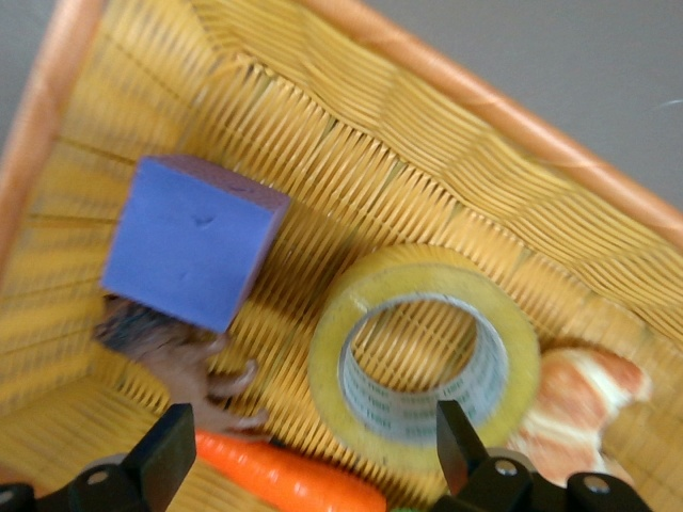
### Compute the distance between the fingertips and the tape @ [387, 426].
roughly 74 mm

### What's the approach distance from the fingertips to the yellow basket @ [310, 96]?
roughly 69 mm

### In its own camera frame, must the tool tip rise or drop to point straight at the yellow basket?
up

